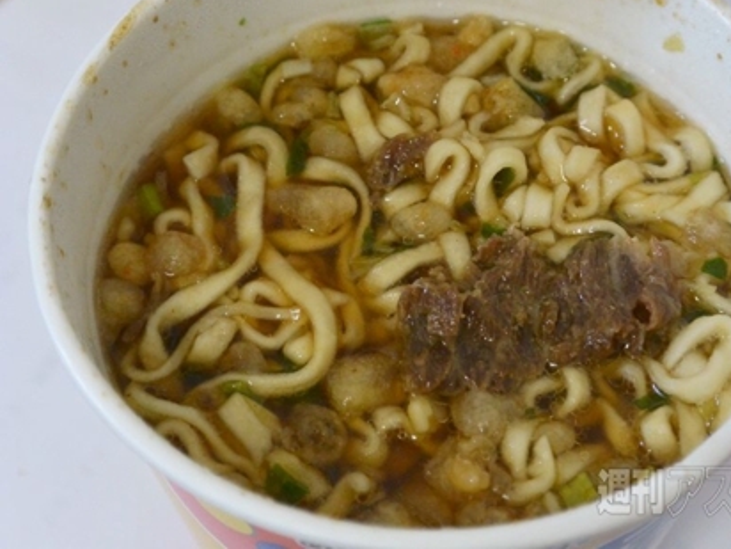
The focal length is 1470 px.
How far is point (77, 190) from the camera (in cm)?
24.4
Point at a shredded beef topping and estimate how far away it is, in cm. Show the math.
Pixel: (533, 311)
Opposite edges: (405, 343), (675, 279)
Size in the image = √((675 − 405)² + (343 − 279)²) = 277 px
True size ≈ 4.7 cm
Depth = focal length × true size ÷ size in the image = 1470 × 4.7 ÷ 277 = 24.9 cm
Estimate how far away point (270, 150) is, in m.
0.275
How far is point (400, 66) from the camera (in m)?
0.291
